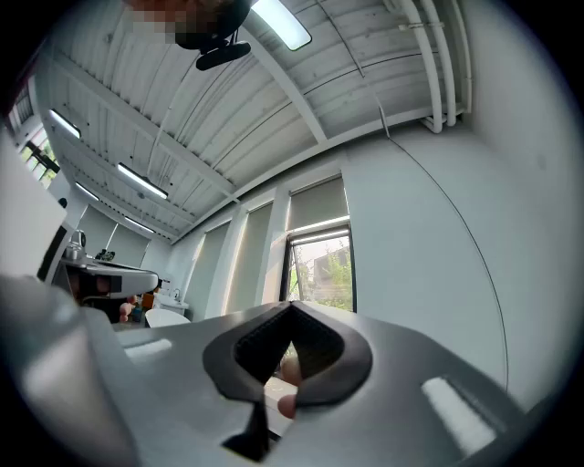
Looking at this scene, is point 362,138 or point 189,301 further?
point 189,301

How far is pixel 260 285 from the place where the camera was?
1142 mm

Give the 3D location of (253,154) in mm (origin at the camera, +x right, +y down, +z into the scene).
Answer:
(-510, -1074, 1679)

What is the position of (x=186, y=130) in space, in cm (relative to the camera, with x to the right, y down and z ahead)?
(-139.0, -137.8, 132.0)

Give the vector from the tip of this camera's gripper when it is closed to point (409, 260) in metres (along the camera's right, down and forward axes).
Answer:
(0.656, 0.091, 0.514)

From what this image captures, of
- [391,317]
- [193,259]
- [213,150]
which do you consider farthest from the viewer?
[193,259]

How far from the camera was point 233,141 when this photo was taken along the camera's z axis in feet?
4.980

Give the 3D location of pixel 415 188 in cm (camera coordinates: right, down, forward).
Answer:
(85.8, -31.8, 74.0)

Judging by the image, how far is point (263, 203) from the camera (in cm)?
206.7

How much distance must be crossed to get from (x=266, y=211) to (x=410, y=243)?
1.725m

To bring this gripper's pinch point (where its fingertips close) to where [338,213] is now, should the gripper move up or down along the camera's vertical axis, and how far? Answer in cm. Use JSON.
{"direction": "up", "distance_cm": 24.7}

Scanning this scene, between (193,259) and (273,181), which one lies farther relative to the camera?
(193,259)

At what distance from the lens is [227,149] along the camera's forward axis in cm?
161.6

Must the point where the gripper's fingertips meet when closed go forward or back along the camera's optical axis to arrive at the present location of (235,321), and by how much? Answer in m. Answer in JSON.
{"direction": "back", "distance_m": 0.035}

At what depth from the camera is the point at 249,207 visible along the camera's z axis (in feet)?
7.211

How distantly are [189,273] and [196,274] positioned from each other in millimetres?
321

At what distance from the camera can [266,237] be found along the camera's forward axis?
1.384 m

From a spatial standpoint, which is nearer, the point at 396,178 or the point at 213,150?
the point at 396,178

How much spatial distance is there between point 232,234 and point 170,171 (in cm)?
174.4

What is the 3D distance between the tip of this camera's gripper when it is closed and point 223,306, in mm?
1908

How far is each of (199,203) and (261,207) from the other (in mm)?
1725

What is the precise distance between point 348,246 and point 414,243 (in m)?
0.684

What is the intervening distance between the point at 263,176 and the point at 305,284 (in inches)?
57.97

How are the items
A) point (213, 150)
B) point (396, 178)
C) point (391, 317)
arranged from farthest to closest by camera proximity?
point (213, 150)
point (396, 178)
point (391, 317)

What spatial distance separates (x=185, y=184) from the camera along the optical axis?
2221 millimetres

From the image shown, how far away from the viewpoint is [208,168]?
6.065ft

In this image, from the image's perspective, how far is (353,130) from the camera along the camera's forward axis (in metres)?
1.112
